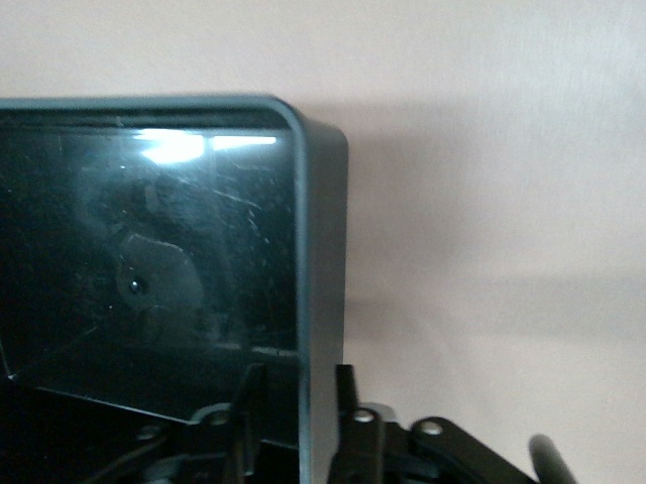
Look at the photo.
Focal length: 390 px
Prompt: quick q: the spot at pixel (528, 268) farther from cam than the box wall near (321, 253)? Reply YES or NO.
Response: YES

